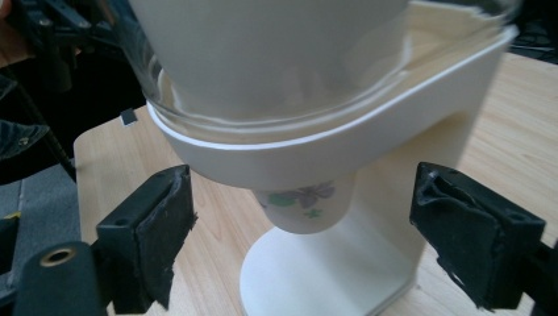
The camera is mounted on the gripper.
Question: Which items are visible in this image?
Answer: White stand, clear container, floral cup, wooden table, gripper jaws

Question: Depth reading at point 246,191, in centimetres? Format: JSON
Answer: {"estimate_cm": 30.8}

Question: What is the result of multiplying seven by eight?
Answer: Fifty-six

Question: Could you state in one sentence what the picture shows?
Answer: The picture shows a robot gripper's dark jaws positioned on either side of a white stand that has a floral-patterned cup beneath its upper ring.

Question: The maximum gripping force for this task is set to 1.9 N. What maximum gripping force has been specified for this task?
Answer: 1.9 N

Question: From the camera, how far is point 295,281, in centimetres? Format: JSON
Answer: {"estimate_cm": 22.2}

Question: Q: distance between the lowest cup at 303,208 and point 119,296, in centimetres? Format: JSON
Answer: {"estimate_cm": 7.9}

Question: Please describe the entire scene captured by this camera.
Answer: A white stand with a rounded base rests on a light wood-grain table, and a clear container with a pale interior sits in its upper ring. A white cup with a purple and green floral pattern is visible beneath the ring. Two dark gripper jaws with worn edges frame the view on the left and right.

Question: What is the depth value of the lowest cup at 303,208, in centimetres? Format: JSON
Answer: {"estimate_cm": 12.8}

